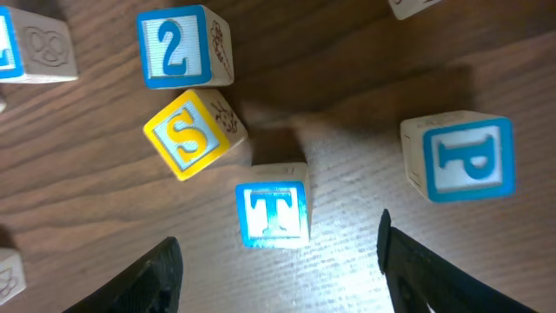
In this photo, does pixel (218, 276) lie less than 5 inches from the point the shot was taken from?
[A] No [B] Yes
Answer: A
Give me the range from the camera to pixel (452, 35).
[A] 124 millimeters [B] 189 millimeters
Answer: A
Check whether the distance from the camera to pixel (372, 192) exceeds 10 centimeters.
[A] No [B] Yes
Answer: B
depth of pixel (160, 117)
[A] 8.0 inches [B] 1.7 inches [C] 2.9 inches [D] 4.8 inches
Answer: D
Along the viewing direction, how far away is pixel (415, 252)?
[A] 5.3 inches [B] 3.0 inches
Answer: B
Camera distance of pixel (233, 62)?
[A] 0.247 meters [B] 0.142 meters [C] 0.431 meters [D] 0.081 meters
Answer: B
